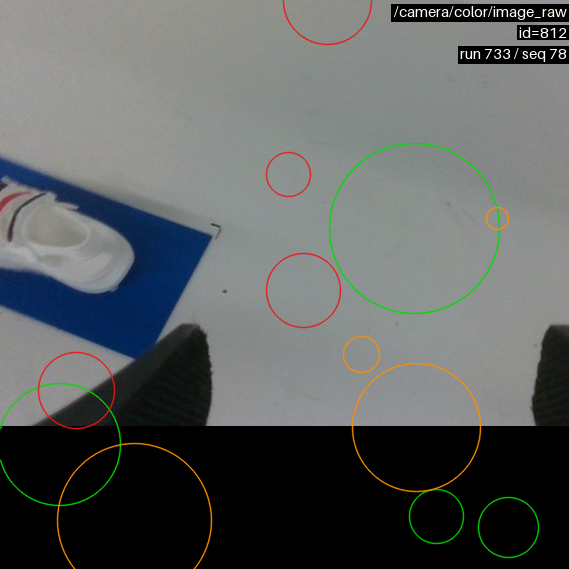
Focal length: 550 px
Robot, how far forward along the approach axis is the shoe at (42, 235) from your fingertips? 239 millimeters.
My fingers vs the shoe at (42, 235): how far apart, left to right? Left by 209 millimeters.
